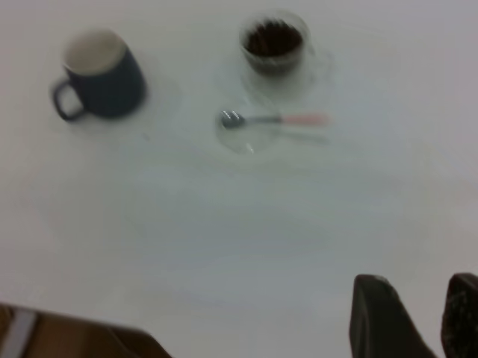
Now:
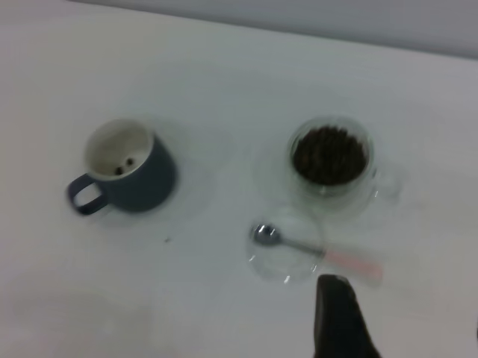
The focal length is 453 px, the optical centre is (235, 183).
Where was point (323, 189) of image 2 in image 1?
[273, 62]
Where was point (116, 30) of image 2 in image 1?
out of view
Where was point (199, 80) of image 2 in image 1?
[159, 12]
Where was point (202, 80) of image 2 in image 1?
[161, 12]
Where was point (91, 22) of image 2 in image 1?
out of view
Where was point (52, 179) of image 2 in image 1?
[32, 100]
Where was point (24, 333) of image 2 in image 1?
[20, 219]
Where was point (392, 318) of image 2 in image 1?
[342, 160]
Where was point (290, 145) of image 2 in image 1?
[244, 35]
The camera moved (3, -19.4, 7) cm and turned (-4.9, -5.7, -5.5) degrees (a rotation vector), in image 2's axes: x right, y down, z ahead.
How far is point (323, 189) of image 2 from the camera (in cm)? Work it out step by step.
Same point in image 1: (273, 62)
Lens distortion: small
Without the rotation = (273, 62) rotated by (4.9, 5.7, 5.5) degrees = (334, 24)
Shift in y = 24 - 189 = -165 px
Pixels from centre = 24 - 183 = -159 px
Depth = (focal length * move down - pixels from centre * move ahead) / shift = (453 * (-19.4) - (-159) * 7) / (-165) = (-8788.2 - (-1113)) / (-165) = -7675.2 / (-165) = 46.5 cm
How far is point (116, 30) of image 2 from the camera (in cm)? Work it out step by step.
Same point in image 1: out of view, so can't triangulate
Depth: about 70.0 cm
